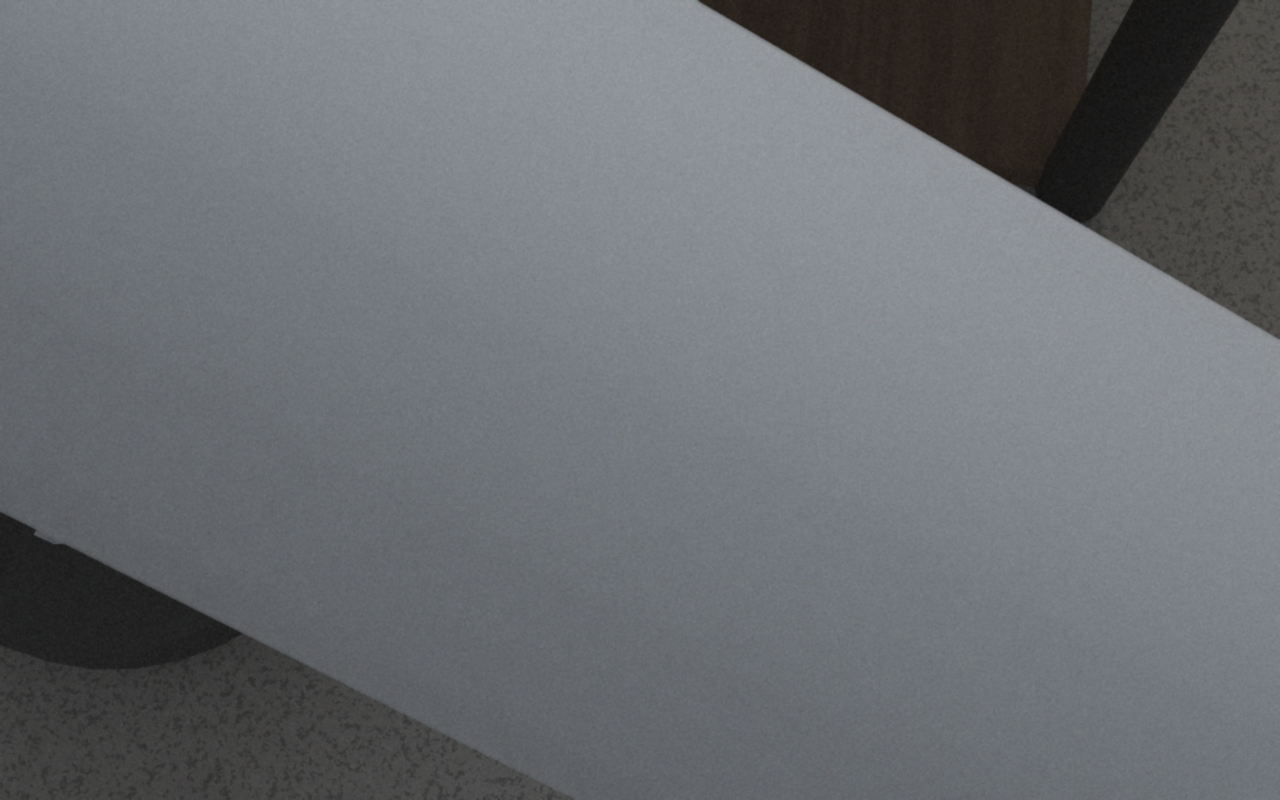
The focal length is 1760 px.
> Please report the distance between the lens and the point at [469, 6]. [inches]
6.1 inches
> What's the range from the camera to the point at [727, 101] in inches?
6.4 inches
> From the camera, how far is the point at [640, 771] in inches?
6.5 inches
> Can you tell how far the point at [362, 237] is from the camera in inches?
5.7 inches
